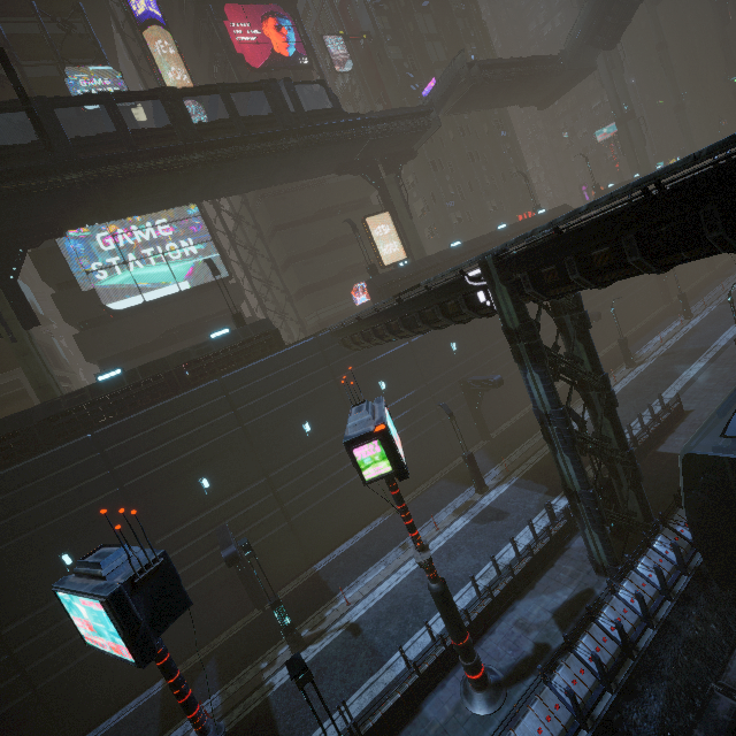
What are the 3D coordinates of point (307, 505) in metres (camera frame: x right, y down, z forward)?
(-3.47, 7.89, 21.14)

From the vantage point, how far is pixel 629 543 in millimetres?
14016

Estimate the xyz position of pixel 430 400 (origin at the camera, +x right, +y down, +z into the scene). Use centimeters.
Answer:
(435, 227, 2552)

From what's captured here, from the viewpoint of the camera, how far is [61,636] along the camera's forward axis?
15.9 meters

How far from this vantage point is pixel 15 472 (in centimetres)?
1562

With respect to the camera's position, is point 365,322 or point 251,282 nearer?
point 365,322

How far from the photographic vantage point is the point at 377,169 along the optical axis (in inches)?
1148

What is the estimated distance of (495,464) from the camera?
23484mm

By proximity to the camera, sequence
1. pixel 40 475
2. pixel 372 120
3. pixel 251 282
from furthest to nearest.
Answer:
pixel 251 282 > pixel 372 120 > pixel 40 475

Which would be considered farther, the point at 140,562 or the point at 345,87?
the point at 345,87

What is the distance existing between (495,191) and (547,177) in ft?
132

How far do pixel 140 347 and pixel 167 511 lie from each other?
15.3m

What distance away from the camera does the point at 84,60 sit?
27984 mm

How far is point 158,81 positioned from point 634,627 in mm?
43478

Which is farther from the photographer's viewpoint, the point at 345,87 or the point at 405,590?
the point at 345,87

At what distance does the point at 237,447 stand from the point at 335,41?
158 ft

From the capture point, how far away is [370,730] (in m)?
10.9

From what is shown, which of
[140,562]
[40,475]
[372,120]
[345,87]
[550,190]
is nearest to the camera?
[140,562]

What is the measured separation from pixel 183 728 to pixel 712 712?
17487 millimetres

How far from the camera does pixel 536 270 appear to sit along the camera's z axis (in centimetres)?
1005

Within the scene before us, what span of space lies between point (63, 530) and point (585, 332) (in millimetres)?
22777

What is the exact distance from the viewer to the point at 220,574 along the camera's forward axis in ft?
61.9

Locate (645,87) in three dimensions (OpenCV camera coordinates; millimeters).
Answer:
(47475, -47868, 62906)
